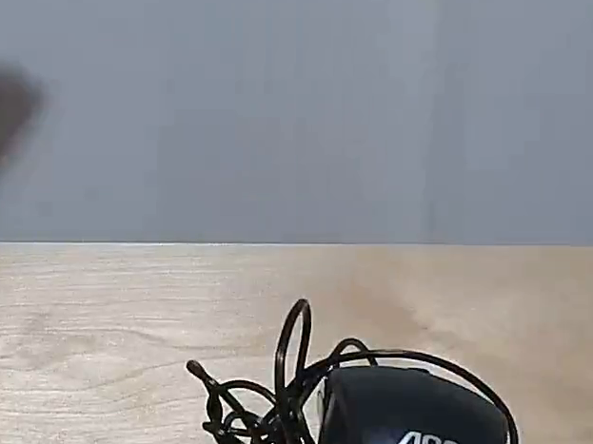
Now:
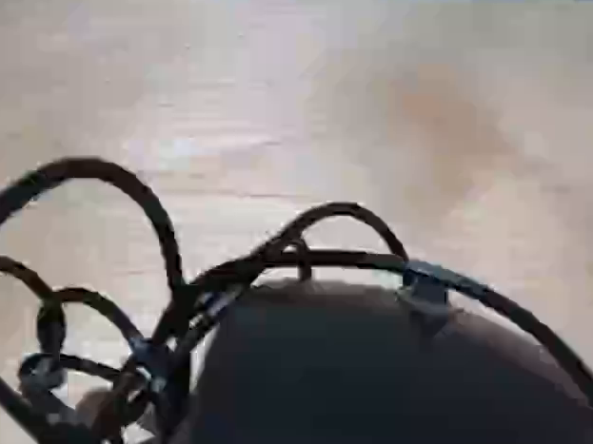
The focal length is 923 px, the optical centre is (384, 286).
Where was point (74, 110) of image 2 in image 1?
[146, 316]
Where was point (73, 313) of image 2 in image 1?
[205, 411]
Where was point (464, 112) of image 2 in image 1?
[394, 309]
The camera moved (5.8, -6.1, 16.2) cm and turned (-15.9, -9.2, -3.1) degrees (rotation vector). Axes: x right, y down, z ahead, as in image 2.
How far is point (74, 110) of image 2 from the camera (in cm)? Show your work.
In image 1: (146, 316)
Lens distortion: small
Without the rotation = (146, 316) rotated by (15.9, 9.2, 3.1) degrees = (301, 48)
Disparity in x = 301 − 74 = 227 px
Pixels from centre = 301 − 384 = -83 px
Depth = (focal length × move right − pixels from centre × move ahead) ÷ disparity = (923 × 5.8 − (-83) × 16.2) ÷ 227 = (5353.4 − (-1344.6)) ÷ 227 = 6698 ÷ 227 = 29.5 cm
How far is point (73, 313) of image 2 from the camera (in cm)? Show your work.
In image 1: (205, 411)
Lens distortion: small
Without the rotation = (205, 411) rotated by (15.9, 9.2, 3.1) degrees = (357, 147)
Disparity in x = 357 − 73 = 284 px
Pixels from centre = 357 − 384 = -27 px
Depth = (focal length × move right − pixels from centre × move ahead) ÷ disparity = (923 × 5.8 − (-27) × 16.2) ÷ 284 = (5353.4 − (-437.4)) ÷ 284 = 5790.8 ÷ 284 = 20.4 cm
